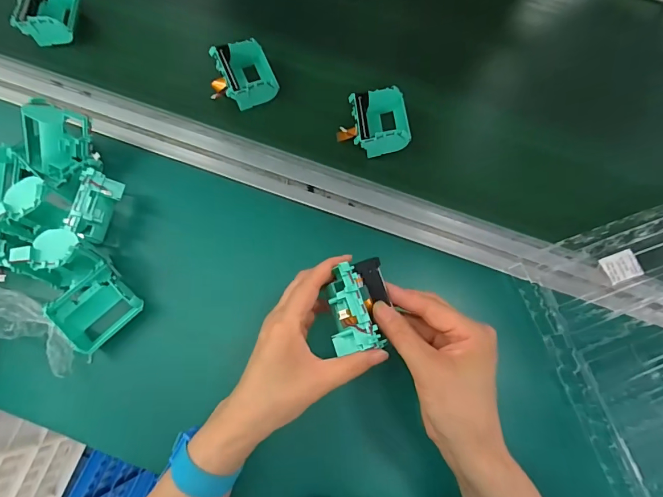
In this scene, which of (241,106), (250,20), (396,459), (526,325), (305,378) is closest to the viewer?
(305,378)

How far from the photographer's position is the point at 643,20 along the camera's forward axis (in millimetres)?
514

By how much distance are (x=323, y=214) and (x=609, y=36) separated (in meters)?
0.464

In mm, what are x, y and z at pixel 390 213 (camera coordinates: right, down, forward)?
(68, -41, 443)

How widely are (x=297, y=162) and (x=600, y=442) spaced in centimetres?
42.4

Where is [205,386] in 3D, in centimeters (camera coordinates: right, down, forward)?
(-12.5, 13.7, 37.9)

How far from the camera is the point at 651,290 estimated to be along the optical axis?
41.4cm

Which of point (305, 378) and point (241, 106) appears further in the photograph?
point (241, 106)

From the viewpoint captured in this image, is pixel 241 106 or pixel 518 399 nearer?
pixel 518 399

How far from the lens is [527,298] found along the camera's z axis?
0.401m

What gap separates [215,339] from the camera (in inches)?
15.82

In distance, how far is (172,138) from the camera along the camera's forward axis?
1.500 feet

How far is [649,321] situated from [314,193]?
15.10 inches

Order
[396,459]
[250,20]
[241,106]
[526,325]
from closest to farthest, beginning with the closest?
[396,459]
[526,325]
[241,106]
[250,20]

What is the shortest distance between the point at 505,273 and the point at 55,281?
0.472 metres

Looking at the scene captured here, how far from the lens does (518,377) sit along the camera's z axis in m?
0.421

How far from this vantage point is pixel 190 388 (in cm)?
37.6

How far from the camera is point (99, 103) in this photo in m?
0.465

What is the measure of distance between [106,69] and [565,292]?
2.034 ft

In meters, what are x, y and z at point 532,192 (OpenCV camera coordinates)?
(0.297, -0.082, 0.566)

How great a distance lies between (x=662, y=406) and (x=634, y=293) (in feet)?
0.376

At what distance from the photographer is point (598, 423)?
0.370m

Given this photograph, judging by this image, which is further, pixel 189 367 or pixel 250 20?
pixel 250 20
